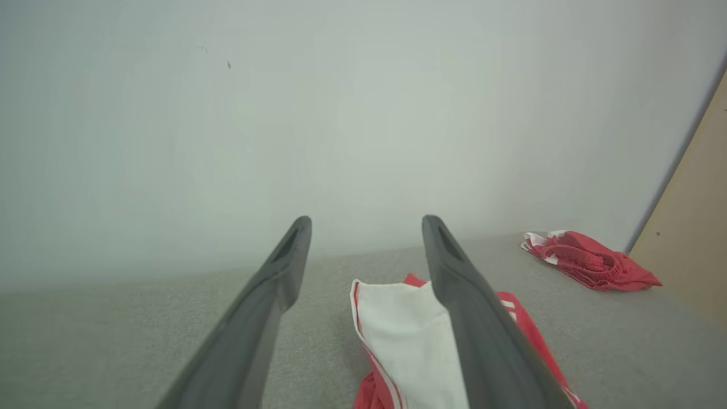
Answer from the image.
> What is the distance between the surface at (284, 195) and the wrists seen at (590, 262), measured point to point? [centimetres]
50.7 centimetres.
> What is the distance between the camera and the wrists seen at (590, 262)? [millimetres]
413 millimetres.
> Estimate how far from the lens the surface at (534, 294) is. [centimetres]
36.5 centimetres.
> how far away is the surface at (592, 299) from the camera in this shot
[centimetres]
37.8 centimetres.
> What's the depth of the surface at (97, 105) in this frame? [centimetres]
35.1 centimetres.
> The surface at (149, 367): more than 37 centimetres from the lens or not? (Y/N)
N.
